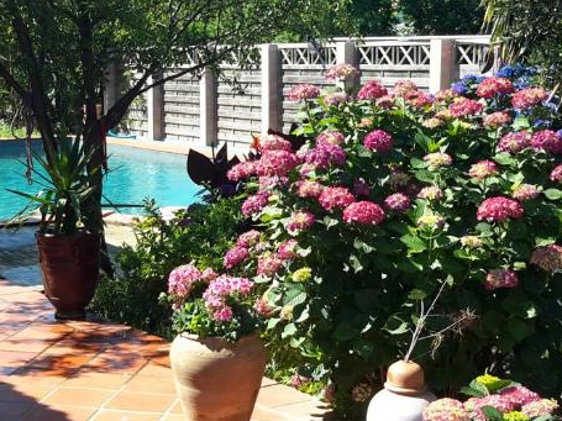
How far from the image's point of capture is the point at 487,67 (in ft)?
47.4

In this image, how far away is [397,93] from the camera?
5.61 m

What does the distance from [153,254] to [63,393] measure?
1.84 metres

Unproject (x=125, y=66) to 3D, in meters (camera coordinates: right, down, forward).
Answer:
(-1.28, -1.19, 8.78)

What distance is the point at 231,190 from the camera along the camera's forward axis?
824 cm

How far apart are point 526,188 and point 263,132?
15034 millimetres

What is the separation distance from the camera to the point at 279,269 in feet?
16.3

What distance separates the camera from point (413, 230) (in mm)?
4691

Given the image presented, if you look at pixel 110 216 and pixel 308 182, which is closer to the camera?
pixel 308 182

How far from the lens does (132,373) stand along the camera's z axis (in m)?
6.14

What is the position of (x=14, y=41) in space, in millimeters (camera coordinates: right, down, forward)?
(-2206, -1403, 8734)

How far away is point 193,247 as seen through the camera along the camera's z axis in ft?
23.2

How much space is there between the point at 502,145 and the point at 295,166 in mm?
919

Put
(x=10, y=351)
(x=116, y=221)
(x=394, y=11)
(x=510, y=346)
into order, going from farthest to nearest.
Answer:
(x=394, y=11) > (x=116, y=221) > (x=10, y=351) > (x=510, y=346)

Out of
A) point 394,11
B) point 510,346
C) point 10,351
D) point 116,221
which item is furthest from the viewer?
point 394,11

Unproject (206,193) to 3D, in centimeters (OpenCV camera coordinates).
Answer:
(-63, -15, 902)

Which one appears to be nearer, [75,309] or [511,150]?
[511,150]

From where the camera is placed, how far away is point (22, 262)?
32.5 ft

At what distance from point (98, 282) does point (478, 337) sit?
3.56 metres

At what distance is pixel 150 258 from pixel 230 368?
9.11 ft

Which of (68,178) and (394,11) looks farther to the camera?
(394,11)

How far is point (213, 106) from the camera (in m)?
21.1

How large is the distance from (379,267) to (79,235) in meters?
3.27
